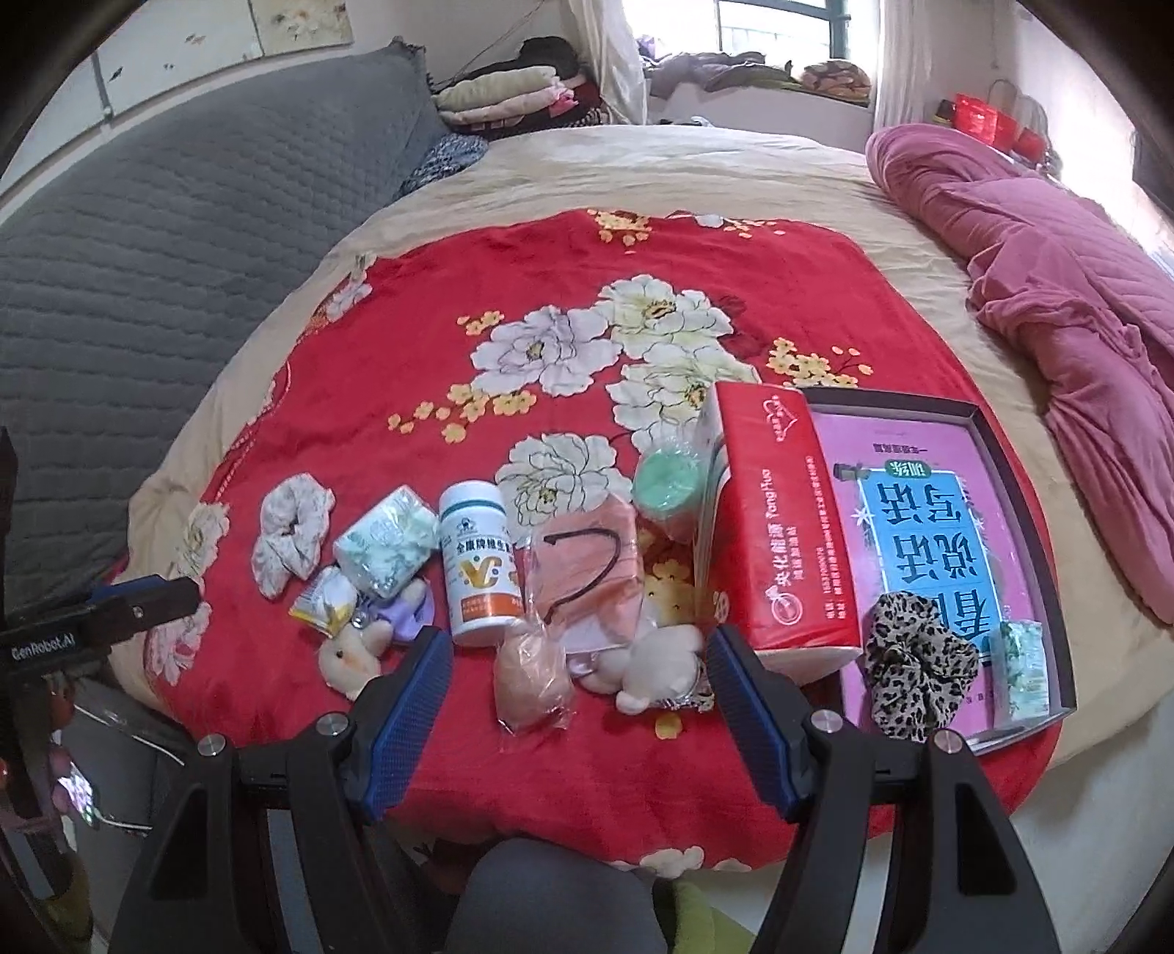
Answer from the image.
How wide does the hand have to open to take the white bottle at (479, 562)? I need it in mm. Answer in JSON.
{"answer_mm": 46}
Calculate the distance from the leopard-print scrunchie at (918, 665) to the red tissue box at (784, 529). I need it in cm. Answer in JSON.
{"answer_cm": 13.2}
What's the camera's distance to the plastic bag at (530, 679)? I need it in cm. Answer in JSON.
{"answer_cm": 22.0}
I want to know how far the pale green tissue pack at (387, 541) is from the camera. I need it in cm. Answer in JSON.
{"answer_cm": 28.5}
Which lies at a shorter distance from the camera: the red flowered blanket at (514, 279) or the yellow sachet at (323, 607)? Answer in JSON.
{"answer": "yellow sachet"}
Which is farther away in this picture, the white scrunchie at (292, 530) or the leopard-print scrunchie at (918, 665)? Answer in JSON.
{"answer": "white scrunchie"}
